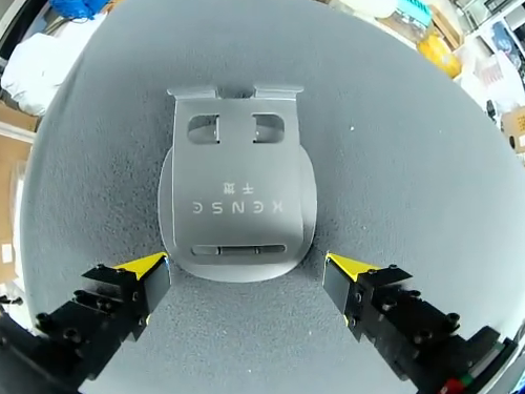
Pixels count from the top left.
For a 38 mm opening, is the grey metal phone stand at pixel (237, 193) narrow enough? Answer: No.
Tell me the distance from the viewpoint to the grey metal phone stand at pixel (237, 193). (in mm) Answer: Roughly 96 mm from the viewpoint.
